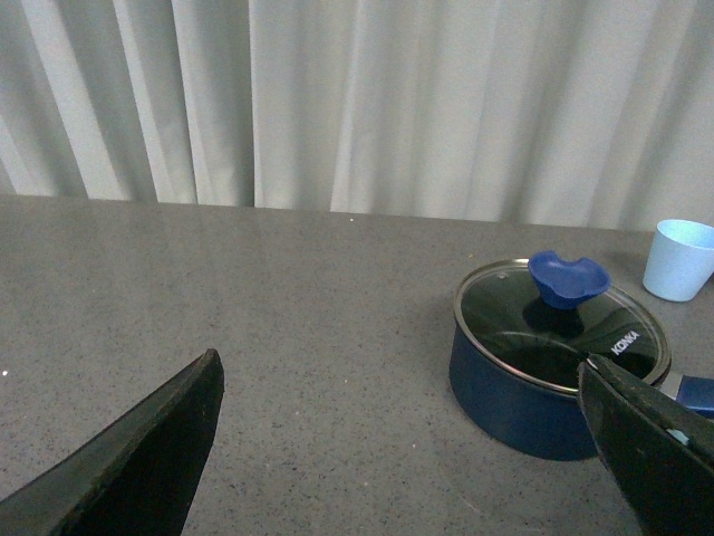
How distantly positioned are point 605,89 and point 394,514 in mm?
595

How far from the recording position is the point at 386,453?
35.3 centimetres

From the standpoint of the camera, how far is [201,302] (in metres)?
0.527

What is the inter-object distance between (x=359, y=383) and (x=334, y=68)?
1.482 ft

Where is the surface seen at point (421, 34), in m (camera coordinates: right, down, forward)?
(0.089, -0.328, 0.603)

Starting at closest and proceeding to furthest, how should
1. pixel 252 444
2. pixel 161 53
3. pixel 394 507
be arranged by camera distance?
pixel 394 507, pixel 252 444, pixel 161 53

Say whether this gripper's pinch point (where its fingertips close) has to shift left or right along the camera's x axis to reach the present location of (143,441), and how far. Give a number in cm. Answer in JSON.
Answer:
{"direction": "left", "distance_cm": 4.3}

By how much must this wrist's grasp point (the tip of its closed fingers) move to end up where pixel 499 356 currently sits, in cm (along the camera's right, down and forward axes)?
(10.0, 4.1, 23.5)

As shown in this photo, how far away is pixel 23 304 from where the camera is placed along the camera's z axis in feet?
1.705

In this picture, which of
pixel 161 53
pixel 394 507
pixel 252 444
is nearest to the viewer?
pixel 394 507

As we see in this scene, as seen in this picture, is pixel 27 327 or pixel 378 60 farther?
pixel 378 60

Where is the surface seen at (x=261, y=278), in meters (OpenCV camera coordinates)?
(-0.121, 0.005, 0.573)

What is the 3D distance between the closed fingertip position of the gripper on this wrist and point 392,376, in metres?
0.334

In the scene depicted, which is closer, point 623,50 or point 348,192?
point 623,50

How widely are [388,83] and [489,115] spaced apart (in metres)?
0.152

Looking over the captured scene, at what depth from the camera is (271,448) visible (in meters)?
0.354

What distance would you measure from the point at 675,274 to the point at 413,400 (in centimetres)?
37.5

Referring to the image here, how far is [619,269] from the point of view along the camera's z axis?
613 millimetres

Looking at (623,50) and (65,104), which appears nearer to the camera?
(623,50)

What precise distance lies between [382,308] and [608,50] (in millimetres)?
448

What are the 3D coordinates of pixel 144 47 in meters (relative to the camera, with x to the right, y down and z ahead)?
(-0.288, -0.310, 0.602)

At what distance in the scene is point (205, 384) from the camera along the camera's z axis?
91mm

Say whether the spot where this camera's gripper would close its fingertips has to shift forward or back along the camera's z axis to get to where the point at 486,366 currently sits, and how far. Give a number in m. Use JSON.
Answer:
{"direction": "forward", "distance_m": 0.235}

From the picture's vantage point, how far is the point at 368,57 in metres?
0.606

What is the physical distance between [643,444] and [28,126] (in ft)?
2.960

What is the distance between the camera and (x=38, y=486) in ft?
0.203

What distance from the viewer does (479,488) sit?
331 mm
